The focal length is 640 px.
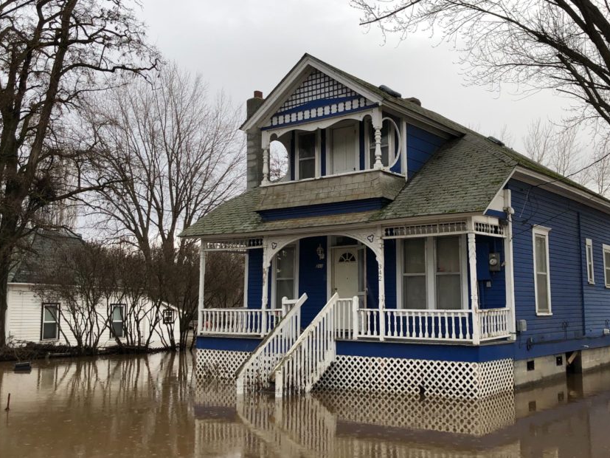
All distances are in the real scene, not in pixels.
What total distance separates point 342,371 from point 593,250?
9.44 metres

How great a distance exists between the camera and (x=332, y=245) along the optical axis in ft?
53.3

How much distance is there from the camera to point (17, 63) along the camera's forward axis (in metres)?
22.7

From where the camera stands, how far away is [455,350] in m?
12.5

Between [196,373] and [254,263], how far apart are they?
10.9 ft

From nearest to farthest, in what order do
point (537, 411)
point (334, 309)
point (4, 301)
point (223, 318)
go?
1. point (537, 411)
2. point (334, 309)
3. point (223, 318)
4. point (4, 301)

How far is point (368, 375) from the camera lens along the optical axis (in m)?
13.5

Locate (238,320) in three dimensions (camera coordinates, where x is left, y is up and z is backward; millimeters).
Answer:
(1666, -2317, -16232)

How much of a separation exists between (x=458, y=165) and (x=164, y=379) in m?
9.12

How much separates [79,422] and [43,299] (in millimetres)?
17393

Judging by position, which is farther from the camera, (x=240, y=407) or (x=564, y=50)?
(x=564, y=50)

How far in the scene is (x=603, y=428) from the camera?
30.9 feet

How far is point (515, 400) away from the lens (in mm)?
12291

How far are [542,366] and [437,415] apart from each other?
554 cm

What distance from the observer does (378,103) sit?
1437 centimetres

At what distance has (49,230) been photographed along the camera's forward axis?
2336cm

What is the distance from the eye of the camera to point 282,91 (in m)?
16.0

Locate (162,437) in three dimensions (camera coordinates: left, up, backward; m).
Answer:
(2.01, -2.96, -9.19)

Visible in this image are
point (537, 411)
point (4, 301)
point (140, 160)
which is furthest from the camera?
point (140, 160)

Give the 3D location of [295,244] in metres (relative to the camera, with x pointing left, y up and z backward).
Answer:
(0.25, -0.40, -17.00)

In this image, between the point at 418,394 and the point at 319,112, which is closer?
the point at 418,394

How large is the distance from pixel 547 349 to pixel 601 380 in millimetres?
1734
